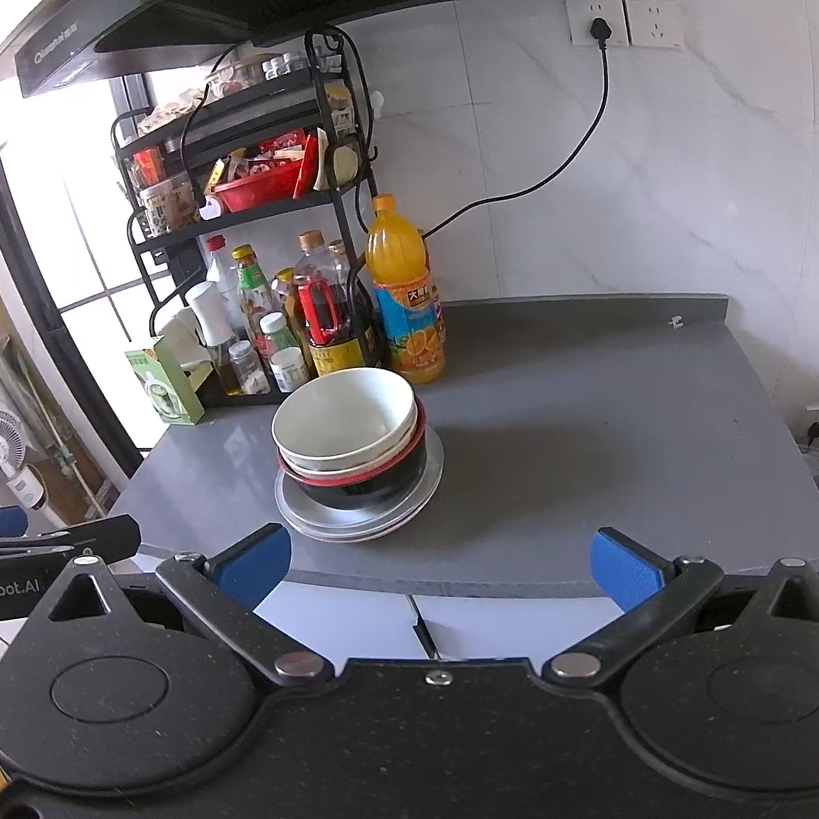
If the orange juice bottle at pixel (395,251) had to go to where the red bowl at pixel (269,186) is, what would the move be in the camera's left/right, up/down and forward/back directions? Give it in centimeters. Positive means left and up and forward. (17, 10, -4)
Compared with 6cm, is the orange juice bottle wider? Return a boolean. True
